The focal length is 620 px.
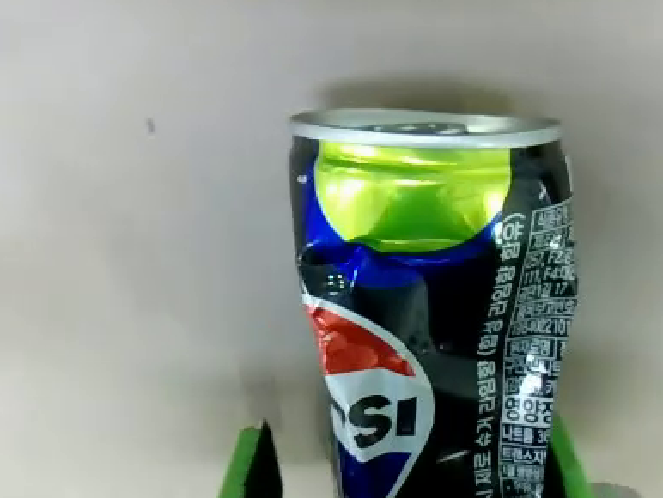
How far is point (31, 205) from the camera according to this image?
6.10 inches

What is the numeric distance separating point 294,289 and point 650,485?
0.117 meters

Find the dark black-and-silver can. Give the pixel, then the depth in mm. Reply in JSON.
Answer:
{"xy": [433, 382], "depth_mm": 105}

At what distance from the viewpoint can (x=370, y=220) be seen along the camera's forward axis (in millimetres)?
99

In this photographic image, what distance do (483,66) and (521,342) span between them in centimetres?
6.4

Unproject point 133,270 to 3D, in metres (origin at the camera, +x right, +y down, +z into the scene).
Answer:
(-0.051, 0.005, 0.156)

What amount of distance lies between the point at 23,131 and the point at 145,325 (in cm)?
6.1

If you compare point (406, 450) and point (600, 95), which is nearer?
point (406, 450)

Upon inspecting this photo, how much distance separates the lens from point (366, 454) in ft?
0.364

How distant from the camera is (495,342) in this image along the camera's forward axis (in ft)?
0.341

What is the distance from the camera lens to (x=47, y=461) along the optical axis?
0.586 ft

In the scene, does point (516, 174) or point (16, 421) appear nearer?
point (516, 174)

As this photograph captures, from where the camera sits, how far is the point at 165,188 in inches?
5.88

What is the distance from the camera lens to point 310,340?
0.512 feet

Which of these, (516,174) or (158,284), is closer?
(516,174)

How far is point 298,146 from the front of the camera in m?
0.106

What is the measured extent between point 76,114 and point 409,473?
11.5 centimetres

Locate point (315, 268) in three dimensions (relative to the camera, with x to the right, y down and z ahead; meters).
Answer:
(-0.003, 0.003, 0.105)
